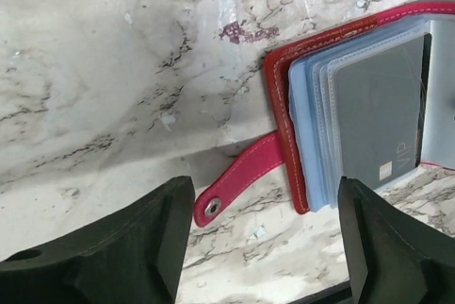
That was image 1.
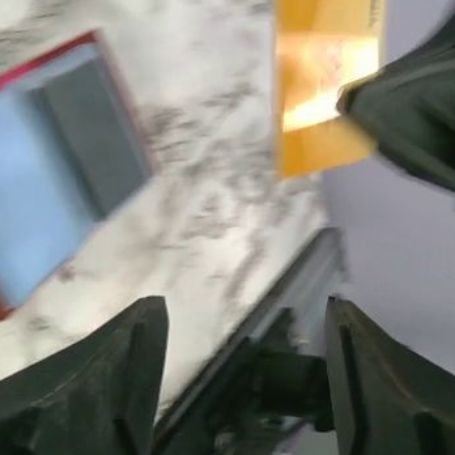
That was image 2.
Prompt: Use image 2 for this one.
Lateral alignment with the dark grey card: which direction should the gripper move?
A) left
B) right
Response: A) left

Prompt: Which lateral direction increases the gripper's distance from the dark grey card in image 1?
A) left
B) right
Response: A) left

